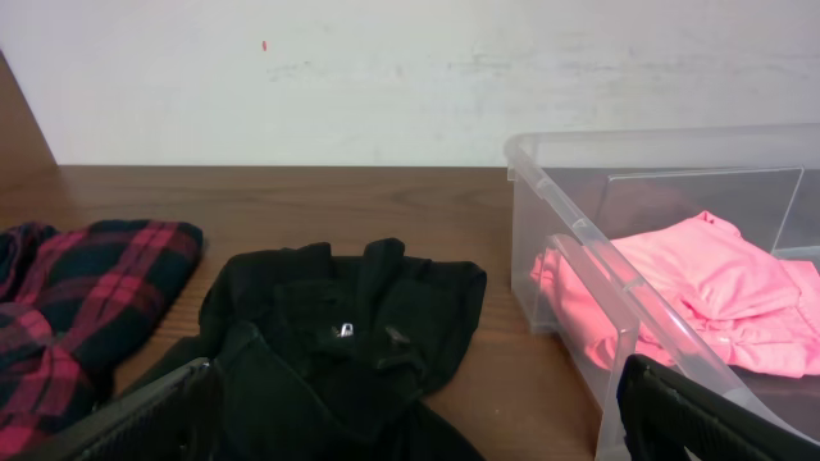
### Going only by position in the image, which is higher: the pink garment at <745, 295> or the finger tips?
the pink garment at <745, 295>

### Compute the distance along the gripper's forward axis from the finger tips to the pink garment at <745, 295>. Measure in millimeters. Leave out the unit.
157

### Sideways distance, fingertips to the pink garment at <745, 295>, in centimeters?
right by 22.1

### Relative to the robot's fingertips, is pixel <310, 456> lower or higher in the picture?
lower

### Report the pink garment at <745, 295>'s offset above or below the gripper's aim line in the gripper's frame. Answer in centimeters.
down by 8.6

